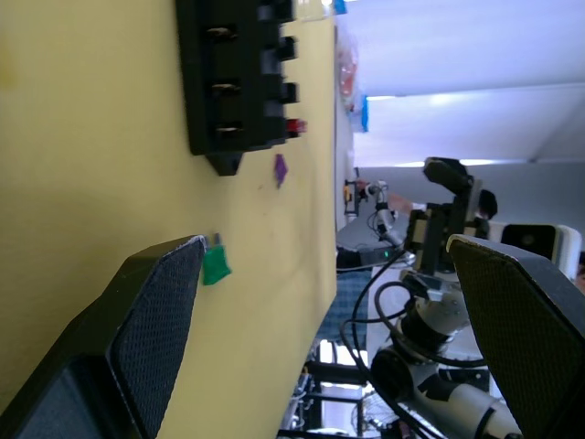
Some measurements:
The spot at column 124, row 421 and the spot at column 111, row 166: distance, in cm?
5.9
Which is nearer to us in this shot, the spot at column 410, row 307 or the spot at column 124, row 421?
spot at column 124, row 421
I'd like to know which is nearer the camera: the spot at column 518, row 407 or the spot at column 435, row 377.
spot at column 518, row 407
